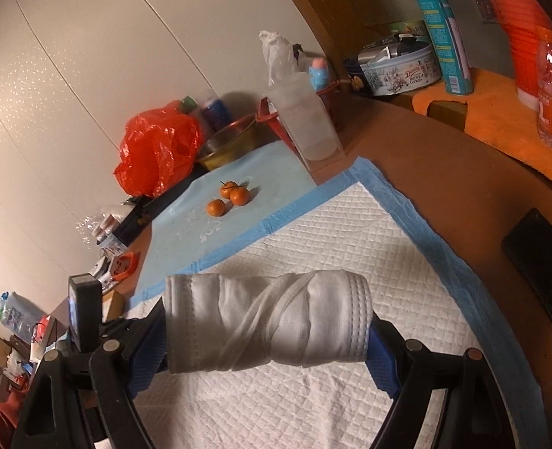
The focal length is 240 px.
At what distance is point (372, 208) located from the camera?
26.6 centimetres

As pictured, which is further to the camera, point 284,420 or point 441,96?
point 441,96

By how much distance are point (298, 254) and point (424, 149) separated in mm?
237

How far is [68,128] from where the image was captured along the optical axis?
0.577 metres

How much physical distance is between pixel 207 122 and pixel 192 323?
0.673 m

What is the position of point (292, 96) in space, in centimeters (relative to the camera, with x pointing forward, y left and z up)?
(31.8, -2.7, 18.9)

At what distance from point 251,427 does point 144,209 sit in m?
0.635

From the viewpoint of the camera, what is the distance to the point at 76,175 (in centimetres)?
68.5

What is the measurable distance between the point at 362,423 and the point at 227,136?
0.658 meters

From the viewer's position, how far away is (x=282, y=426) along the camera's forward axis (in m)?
0.146

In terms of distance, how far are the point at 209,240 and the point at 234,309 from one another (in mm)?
325

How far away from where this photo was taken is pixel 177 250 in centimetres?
43.5

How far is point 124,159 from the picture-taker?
0.507 m

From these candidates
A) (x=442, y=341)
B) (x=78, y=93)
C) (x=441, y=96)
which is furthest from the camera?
(x=78, y=93)

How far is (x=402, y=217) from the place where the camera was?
234mm

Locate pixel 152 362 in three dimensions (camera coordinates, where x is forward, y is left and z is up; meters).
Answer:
(0.069, 0.045, -0.051)

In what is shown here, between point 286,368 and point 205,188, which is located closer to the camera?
point 286,368

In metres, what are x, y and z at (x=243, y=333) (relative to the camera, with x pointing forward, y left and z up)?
(0.087, 0.012, -0.043)

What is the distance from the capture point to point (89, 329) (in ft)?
0.499

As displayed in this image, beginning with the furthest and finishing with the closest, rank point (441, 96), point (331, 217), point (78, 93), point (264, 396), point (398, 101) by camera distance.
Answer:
point (78, 93) > point (398, 101) > point (441, 96) > point (331, 217) > point (264, 396)

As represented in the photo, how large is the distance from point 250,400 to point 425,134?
419mm

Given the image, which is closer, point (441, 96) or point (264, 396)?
point (264, 396)

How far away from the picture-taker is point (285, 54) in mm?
394
